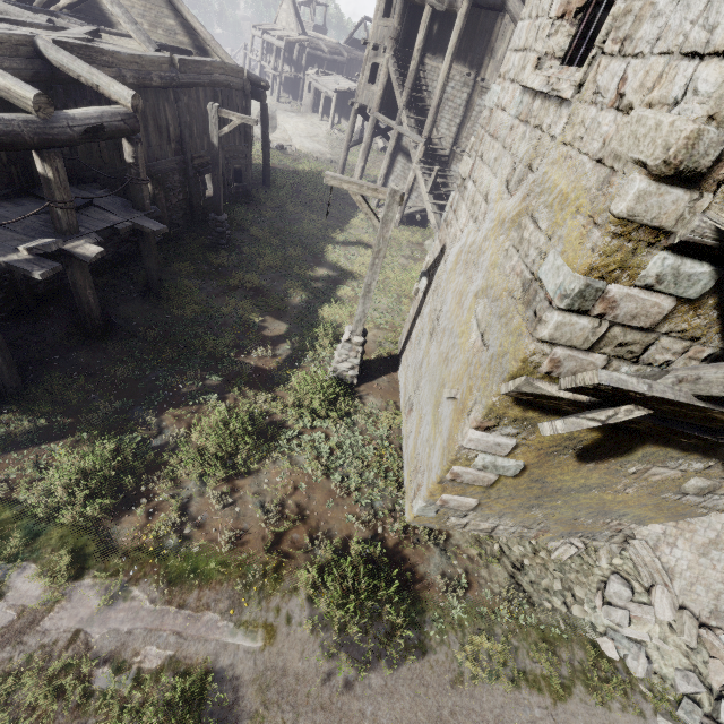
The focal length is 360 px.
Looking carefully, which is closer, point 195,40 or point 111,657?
point 111,657

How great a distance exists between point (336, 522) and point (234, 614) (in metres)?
2.18

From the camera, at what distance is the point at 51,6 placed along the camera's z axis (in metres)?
15.8

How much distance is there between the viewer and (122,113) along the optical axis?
331 inches

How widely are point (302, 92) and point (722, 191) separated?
46.2 metres

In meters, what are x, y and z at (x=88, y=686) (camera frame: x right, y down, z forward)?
(-3.53, 4.19, 4.68)

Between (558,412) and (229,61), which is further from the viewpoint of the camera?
(229,61)

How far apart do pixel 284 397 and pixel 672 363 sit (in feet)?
25.7

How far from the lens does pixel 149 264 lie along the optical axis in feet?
35.3

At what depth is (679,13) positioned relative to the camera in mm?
2928

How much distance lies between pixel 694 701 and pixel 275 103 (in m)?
47.3

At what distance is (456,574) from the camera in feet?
21.6

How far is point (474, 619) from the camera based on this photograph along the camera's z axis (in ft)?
19.8

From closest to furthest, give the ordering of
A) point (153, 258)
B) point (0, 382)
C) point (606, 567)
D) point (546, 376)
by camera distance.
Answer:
point (546, 376) → point (606, 567) → point (0, 382) → point (153, 258)

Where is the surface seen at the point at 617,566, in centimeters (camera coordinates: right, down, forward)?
(497, 398, 705)

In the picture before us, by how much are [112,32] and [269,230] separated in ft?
30.1

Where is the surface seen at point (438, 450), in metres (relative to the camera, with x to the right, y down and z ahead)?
(1.30, 1.51, 6.18)

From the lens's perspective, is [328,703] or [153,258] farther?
[153,258]

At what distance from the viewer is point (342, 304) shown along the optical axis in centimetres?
1353

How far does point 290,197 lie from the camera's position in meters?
18.9

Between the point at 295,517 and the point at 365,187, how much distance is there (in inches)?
252

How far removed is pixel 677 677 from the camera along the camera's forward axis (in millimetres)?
5691

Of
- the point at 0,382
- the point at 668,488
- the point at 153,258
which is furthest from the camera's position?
the point at 153,258
